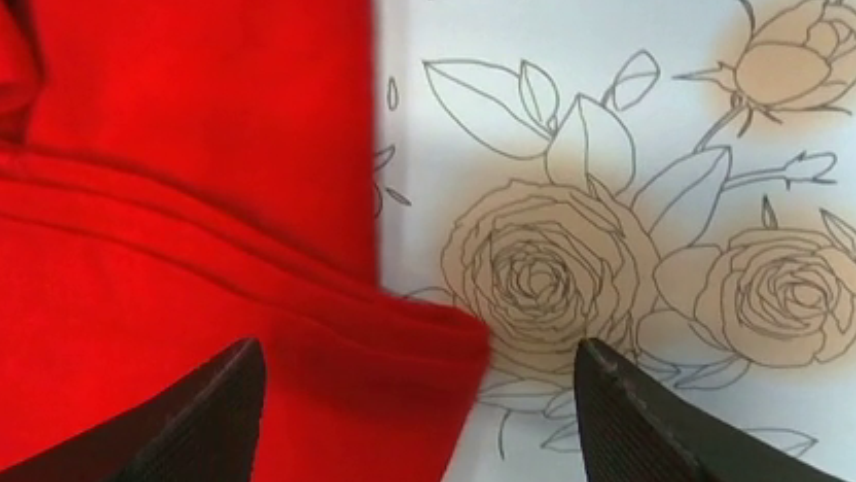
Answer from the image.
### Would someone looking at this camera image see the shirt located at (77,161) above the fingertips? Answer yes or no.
Yes

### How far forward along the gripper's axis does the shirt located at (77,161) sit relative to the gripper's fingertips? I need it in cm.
Roughly 3.1 centimetres

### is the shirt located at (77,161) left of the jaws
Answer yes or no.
Yes

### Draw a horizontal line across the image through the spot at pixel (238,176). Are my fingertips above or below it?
Below

